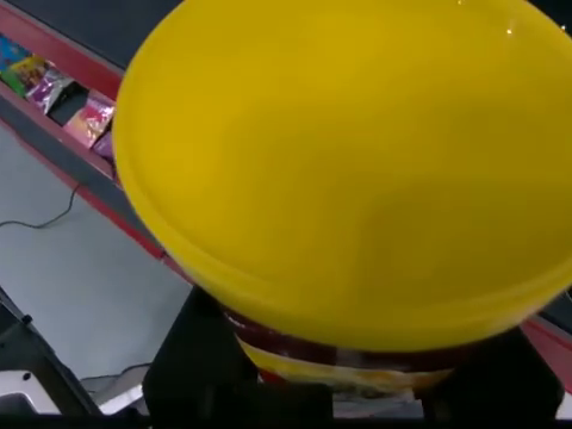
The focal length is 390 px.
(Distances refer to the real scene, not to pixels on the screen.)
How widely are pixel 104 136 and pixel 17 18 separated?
0.438 meters

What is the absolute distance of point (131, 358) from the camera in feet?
3.959

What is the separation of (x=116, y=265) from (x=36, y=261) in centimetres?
31.2

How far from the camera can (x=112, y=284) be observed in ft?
4.342

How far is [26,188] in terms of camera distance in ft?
5.065

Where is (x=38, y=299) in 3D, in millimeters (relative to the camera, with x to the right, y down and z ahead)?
(-839, 290, 1344)

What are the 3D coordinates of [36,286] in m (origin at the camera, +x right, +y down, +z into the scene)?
(-0.861, 0.249, 1.367)

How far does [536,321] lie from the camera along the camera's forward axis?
0.852ft

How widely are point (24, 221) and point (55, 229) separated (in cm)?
14.4

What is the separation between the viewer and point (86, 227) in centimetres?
143.1

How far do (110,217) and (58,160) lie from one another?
34.5 centimetres

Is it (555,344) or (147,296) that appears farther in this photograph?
(147,296)

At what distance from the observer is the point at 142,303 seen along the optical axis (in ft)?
4.189

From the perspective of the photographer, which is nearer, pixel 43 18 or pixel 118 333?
pixel 43 18

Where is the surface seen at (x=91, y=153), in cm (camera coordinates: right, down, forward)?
(-46.8, -14.8, 94.9)

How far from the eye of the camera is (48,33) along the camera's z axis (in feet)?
1.599

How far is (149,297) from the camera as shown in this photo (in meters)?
1.280

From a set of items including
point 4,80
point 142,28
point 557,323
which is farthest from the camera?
point 4,80

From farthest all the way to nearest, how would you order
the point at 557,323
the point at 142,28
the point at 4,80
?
1. the point at 4,80
2. the point at 142,28
3. the point at 557,323

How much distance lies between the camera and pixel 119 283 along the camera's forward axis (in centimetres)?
132.1

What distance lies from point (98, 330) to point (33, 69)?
79.1 centimetres

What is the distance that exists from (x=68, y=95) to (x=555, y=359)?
1.155 meters

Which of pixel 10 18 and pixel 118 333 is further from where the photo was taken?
pixel 118 333
